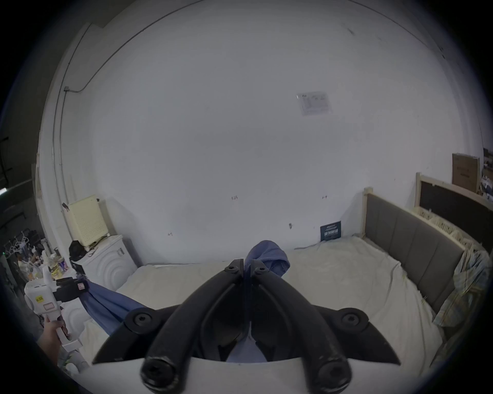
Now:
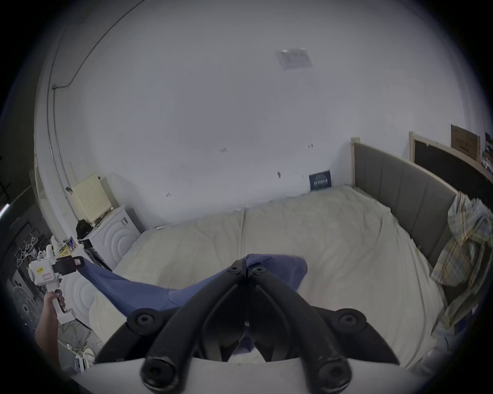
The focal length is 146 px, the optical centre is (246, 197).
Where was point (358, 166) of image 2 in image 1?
[369, 217]
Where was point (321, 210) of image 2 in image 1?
[333, 266]
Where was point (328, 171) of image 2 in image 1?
[339, 222]
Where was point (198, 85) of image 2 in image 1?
[212, 123]
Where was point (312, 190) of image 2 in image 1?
[322, 241]
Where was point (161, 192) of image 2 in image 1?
[163, 230]
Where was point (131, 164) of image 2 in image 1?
[133, 194]
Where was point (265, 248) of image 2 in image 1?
hidden
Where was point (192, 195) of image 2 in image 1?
[196, 238]
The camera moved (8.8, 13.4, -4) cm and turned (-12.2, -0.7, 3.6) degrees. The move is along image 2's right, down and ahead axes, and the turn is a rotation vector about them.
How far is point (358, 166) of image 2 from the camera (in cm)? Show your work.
Same point in image 1: (369, 217)
Lens distortion: too large to triangulate
Estimated depth ≈ 80.0 cm
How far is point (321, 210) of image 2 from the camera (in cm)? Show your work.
Same point in image 1: (333, 266)
Lens distortion: too large to triangulate
Estimated depth ≈ 79.2 cm
